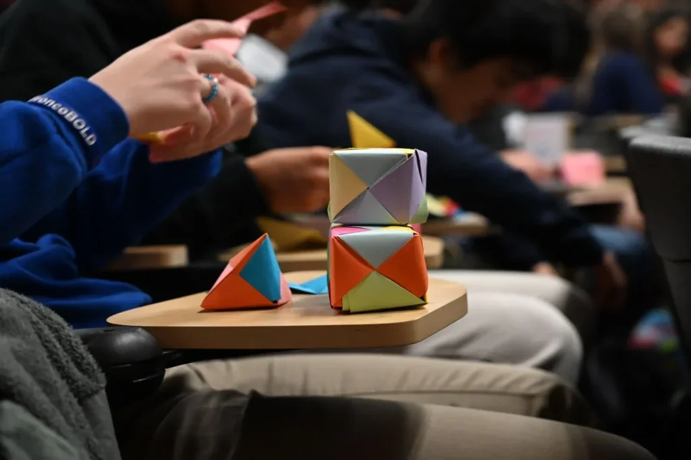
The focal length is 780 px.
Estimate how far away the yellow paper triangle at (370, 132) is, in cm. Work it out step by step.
Edges: (346, 112), (395, 147)
Real size ~ 7.1 cm
Size in pixels = sqrt((395 - 346)**2 + (147 - 112)**2) = 60 px
Distance from the camera = focal length * real size / size in pixels = 780 * 7.1 / 60 = 92.3 cm
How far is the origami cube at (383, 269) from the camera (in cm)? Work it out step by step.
Edges: (327, 270), (427, 270)
Real size ~ 8.8 cm
Size in pixels = 427 - 327 = 100 px
Distance from the camera = focal length * real size / size in pixels = 780 * 8.8 / 100 = 68.6 cm
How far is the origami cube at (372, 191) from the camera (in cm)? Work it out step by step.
Edges: (329, 186), (426, 186)
Real size ~ 9.0 cm
Size in pixels = 426 - 329 = 97 px
Distance from the camera = focal length * real size / size in pixels = 780 * 9.0 / 97 = 72.4 cm
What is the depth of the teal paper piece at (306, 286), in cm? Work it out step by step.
Edges: (290, 289), (327, 281)
Real size ~ 4.0 cm
Size in pixels = sqrt((327 - 290)**2 + (289 - 281)**2) = 38 px
Distance from the camera = focal length * real size / size in pixels = 780 * 4.0 / 38 = 82.1 cm
